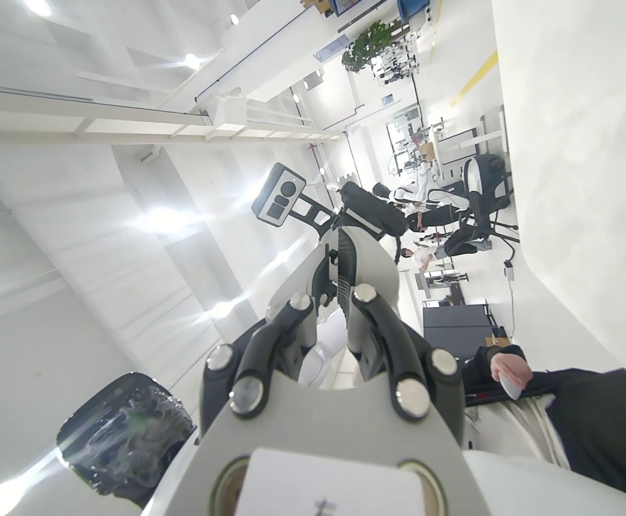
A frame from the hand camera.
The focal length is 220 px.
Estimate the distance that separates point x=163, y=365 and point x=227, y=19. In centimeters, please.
706.6 cm
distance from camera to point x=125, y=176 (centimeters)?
387.5 cm
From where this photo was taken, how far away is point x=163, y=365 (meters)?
3.929 m
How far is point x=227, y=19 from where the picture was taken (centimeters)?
466.3 cm
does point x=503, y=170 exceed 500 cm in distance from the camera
nope
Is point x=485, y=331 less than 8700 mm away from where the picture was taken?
yep
